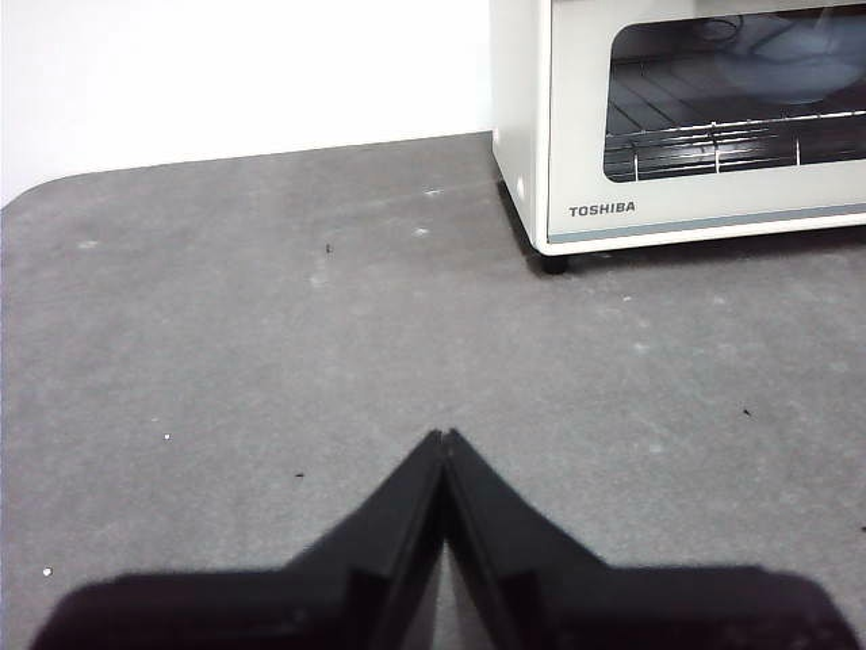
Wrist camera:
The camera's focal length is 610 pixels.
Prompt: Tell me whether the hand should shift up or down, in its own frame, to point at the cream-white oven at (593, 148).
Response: Up

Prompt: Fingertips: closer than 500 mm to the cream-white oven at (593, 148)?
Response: Yep

